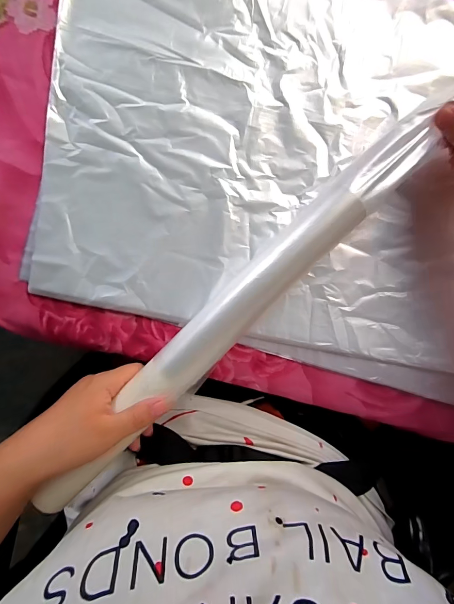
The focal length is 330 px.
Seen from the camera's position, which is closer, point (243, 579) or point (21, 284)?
point (243, 579)

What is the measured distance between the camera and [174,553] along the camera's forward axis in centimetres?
20.1

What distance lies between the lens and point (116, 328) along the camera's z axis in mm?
306

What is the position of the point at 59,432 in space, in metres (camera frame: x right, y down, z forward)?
(-0.117, 0.090, 0.230)

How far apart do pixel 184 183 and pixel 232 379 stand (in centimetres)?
18.6

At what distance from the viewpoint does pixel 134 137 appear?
27.7cm

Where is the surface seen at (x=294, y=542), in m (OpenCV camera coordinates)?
(0.042, 0.148, 0.205)

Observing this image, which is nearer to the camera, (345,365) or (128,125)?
(128,125)

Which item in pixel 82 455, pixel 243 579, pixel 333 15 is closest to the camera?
pixel 243 579

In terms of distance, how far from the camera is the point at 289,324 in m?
0.298

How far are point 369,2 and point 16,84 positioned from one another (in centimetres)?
30.2

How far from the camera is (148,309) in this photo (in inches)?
11.66

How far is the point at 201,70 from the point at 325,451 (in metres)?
0.370

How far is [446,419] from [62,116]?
44.2cm

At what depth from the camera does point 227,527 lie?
0.711 ft

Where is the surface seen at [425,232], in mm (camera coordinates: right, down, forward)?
(176, -62, 291)

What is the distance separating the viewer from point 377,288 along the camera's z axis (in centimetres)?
29.7

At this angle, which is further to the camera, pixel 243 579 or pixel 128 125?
pixel 128 125

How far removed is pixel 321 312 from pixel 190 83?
0.739 ft

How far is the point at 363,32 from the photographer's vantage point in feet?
0.883

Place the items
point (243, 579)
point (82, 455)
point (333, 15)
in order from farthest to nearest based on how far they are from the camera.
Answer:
point (333, 15)
point (82, 455)
point (243, 579)

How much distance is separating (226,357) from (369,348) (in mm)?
131

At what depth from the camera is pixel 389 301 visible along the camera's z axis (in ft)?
0.982
